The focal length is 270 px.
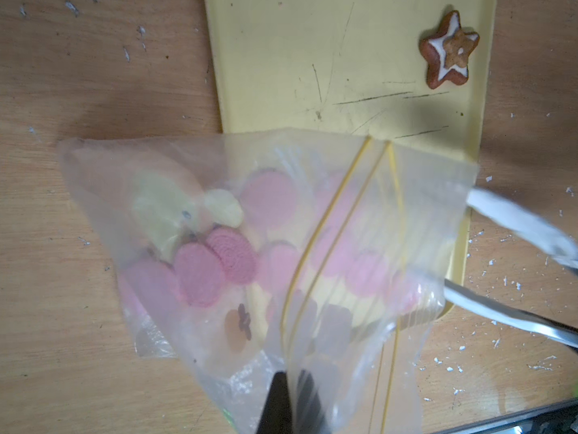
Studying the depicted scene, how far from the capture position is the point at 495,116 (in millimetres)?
266

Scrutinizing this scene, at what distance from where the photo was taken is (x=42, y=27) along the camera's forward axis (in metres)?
0.162

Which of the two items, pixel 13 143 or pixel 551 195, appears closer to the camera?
pixel 13 143

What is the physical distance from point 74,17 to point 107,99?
4.3cm

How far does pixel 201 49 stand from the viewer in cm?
18.6

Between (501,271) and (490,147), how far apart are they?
14.1 centimetres

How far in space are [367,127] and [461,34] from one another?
10.3cm

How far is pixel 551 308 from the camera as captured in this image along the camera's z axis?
1.183ft

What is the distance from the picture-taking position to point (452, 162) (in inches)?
10.21

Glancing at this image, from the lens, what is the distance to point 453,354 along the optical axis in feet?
1.080

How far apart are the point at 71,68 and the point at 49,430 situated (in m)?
0.259

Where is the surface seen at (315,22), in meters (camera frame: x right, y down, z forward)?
(0.019, -0.130, 0.202)

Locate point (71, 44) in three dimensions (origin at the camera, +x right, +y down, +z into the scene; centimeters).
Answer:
(-13.0, -9.6, 16.7)

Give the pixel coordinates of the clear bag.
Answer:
[267,186]

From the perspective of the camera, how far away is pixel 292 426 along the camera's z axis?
0.071m

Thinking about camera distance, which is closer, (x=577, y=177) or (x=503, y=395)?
(x=577, y=177)

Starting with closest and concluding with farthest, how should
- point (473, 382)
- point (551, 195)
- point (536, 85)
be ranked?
point (536, 85), point (551, 195), point (473, 382)

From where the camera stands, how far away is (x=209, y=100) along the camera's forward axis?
7.63 inches
